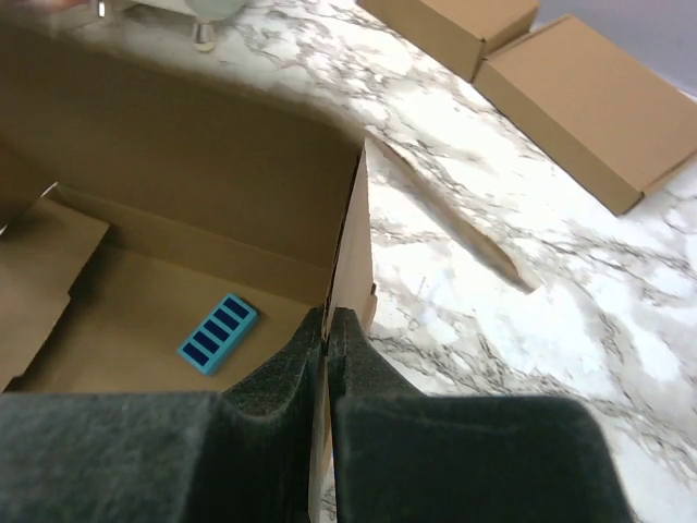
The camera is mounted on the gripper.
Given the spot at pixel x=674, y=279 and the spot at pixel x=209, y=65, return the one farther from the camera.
the spot at pixel x=209, y=65
